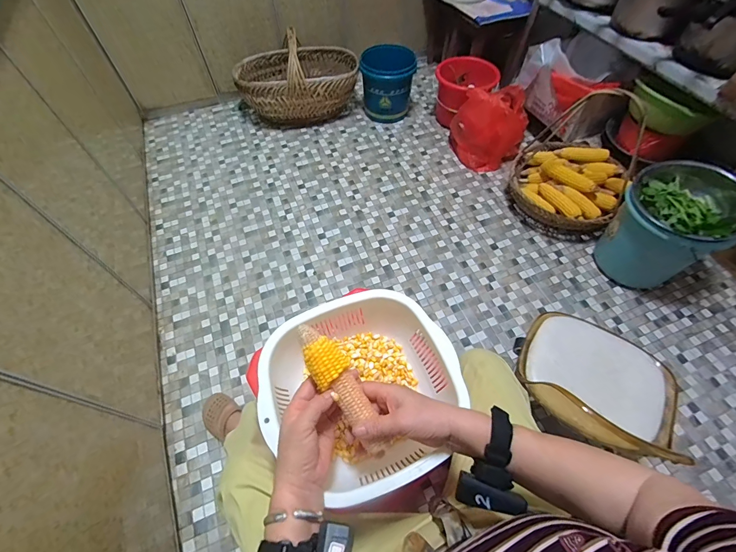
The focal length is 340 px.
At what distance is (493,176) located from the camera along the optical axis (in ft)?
5.019

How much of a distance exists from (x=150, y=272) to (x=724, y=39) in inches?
74.89

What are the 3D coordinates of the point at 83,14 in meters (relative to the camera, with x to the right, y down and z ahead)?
(-1.077, -0.991, 1.304)

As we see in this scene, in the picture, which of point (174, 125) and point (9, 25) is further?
point (174, 125)

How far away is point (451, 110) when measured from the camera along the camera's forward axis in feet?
5.240

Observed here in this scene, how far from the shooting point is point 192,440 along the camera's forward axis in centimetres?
97.0

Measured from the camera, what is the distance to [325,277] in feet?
4.092

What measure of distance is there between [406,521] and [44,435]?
60.1 centimetres

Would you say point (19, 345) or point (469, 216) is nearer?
point (19, 345)

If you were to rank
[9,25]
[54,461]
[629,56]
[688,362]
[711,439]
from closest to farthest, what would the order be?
1. [54,461]
2. [9,25]
3. [711,439]
4. [688,362]
5. [629,56]

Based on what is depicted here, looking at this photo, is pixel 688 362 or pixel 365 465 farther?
pixel 688 362

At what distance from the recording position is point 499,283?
48.47 inches

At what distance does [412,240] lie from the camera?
134.5 centimetres

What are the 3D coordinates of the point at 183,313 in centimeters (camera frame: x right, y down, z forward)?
(-63.3, 12.8, 118.0)

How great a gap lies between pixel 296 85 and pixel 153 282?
3.207 ft

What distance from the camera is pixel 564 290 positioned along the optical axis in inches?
47.39

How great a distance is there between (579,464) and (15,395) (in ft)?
2.620

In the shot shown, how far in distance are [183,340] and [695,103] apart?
5.889ft

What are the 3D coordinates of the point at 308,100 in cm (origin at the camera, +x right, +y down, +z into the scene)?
(-26.4, -77.6, 152.7)

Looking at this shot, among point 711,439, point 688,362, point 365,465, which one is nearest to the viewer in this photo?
point 365,465

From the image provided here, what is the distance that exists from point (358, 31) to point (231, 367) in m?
1.749

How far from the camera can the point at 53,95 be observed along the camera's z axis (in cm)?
93.1

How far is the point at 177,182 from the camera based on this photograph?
4.919ft
